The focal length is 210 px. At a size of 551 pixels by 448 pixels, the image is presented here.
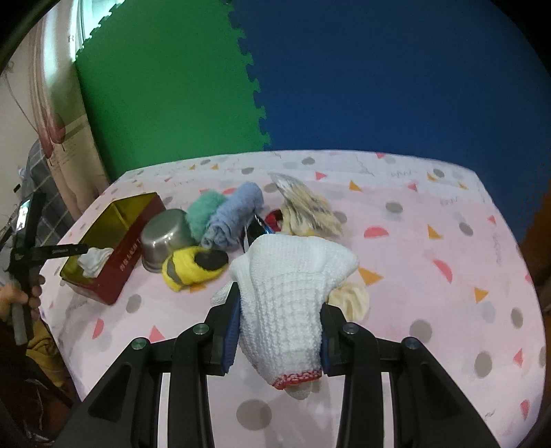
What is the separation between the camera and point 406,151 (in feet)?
1.35

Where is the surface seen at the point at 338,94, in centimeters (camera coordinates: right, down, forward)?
(14.3, -30.6, 38.2)

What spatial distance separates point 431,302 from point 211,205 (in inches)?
12.01

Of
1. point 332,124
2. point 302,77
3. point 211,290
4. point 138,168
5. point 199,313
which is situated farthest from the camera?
point 138,168

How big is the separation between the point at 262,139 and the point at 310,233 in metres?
0.40

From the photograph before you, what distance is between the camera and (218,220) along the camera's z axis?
0.861ft

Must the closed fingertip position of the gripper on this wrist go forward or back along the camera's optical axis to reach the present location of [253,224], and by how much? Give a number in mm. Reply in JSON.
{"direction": "forward", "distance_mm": 129}

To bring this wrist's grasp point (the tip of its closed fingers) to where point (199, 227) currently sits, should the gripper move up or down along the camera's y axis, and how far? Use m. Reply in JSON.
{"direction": "up", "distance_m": 0.044}

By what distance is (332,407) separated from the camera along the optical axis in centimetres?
13.3

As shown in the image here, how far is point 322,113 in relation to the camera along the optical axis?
42.5 cm

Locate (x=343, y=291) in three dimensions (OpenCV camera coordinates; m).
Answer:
(0.067, 0.057, 0.193)

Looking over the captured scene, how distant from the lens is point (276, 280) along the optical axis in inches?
3.97

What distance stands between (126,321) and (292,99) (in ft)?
1.76

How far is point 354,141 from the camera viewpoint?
0.44m

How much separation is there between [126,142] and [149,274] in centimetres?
67.8

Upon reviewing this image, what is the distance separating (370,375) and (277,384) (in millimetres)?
43

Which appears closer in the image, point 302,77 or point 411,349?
point 411,349

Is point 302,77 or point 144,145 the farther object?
point 144,145

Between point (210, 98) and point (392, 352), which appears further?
point (210, 98)

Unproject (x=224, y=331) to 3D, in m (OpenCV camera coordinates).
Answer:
(-0.020, 0.039, 0.076)

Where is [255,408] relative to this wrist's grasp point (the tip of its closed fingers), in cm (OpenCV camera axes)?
(-1.8, 12.0, 1.2)

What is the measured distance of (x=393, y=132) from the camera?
39.4 cm

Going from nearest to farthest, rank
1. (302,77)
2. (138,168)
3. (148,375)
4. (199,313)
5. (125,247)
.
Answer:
(148,375)
(199,313)
(125,247)
(302,77)
(138,168)

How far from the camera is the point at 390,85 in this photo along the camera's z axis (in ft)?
1.07

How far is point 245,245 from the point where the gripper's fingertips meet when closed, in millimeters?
144

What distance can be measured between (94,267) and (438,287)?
20.92 inches

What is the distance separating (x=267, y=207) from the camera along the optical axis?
35.3 cm
